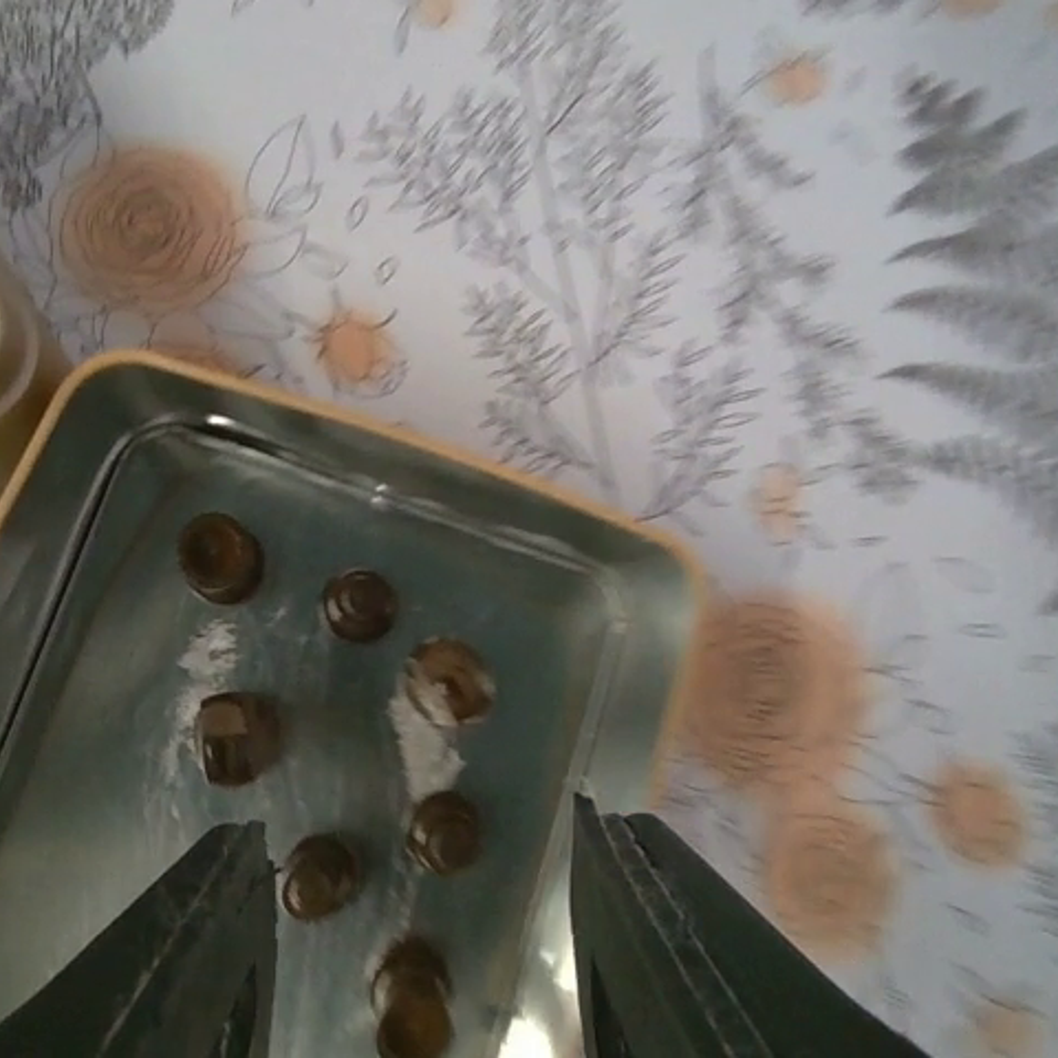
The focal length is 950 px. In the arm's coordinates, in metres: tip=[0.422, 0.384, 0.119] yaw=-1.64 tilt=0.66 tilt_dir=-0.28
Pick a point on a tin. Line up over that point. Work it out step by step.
Tin: pixel (27, 684)
Where the gripper would land: (372, 800)
Gap right in the image: about -0.070 m
Gap up in the image: about 0.023 m
Image right, in the arm's axes = (cos(yaw), sin(yaw)) = (cos(-1.64), sin(-1.64)) = (-0.069, -0.998)
Image up, in the arm's axes = (-sin(yaw), cos(yaw)) = (0.998, -0.069)
Move = gap right * image right + gap up * image up = -0.070 * (-0.069, -0.998) + 0.023 * (0.998, -0.069) = (0.028, 0.068) m
Target = tip + move = (0.422, 0.384) + (0.028, 0.068) = (0.450, 0.452) m
Length of the move = sqrt(0.028^2 + 0.068^2) = 0.074 m
Lined up before the move (within 0.02 m)? 0.074 >= 0.02, so no
